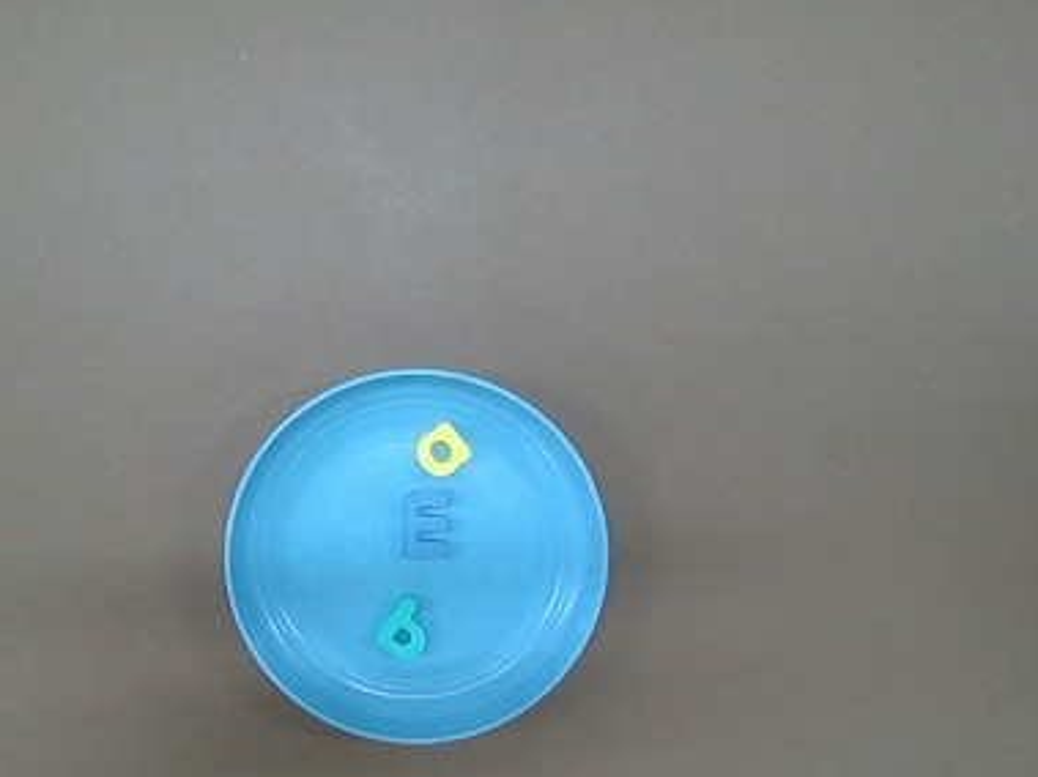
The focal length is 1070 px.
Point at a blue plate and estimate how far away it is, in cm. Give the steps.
Location: (417, 537)
Endpoints: (228, 556), (606, 556)
Apparent size = 606 - 228 = 378 px
True size ≈ 19.5 cm
Depth = focal length * true size / apparent size = 1070 * 19.5 / 378 = 55.2 cm
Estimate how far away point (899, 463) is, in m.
0.569
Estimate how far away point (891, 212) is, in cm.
55.0
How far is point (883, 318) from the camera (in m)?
0.558
